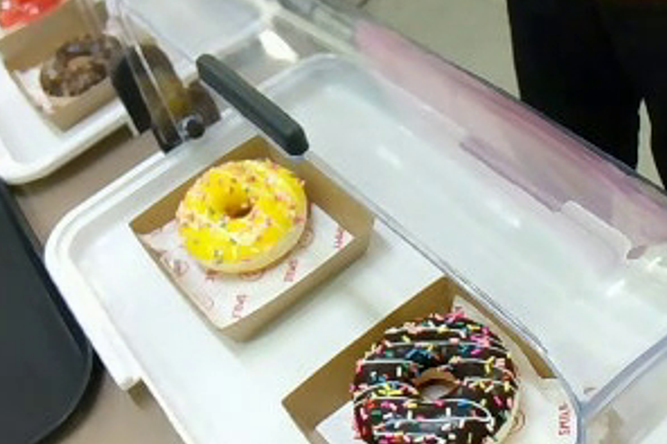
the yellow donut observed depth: 0.580 m
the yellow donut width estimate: 0.095 m
